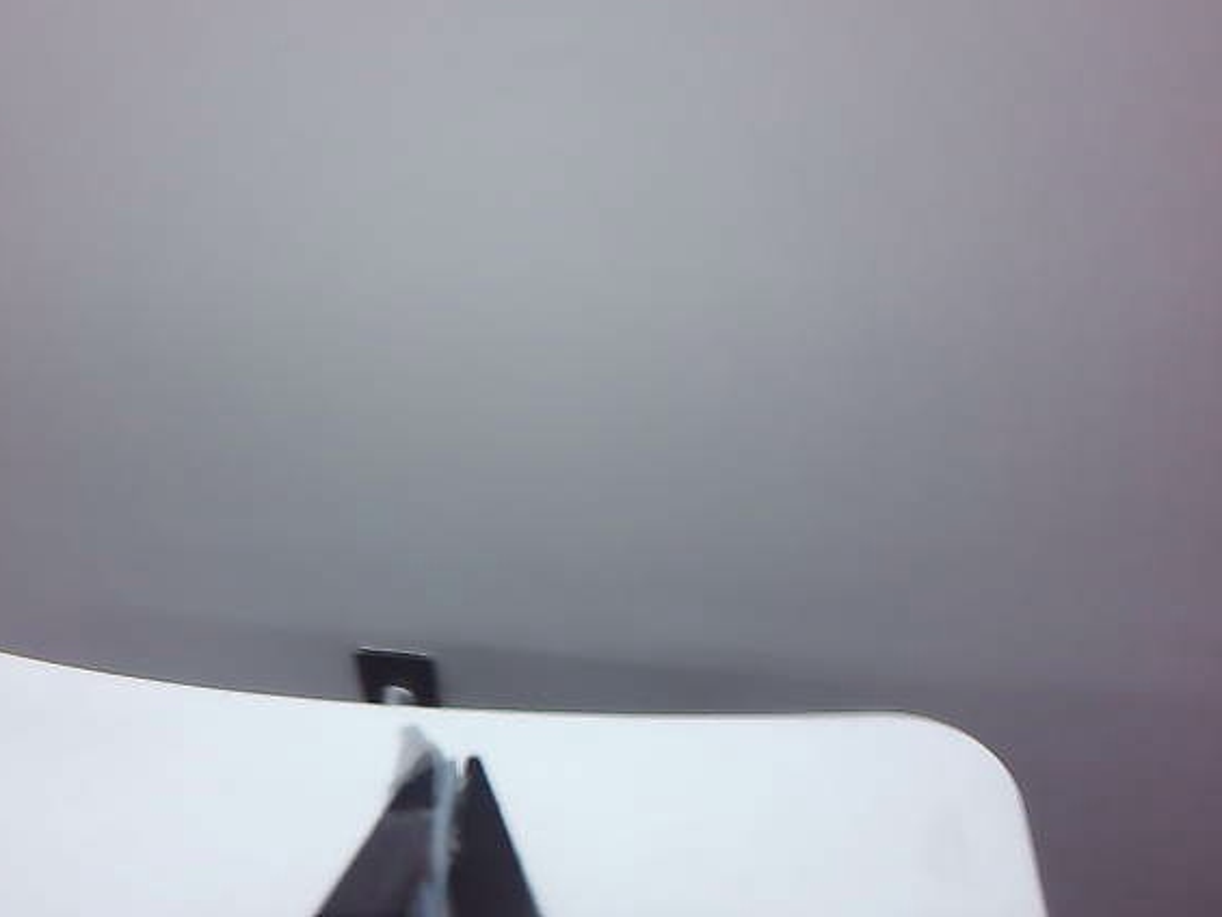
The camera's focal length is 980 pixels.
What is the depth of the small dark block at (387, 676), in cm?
107.3
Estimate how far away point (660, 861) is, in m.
0.451
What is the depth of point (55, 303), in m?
0.939
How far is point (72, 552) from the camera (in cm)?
106.6
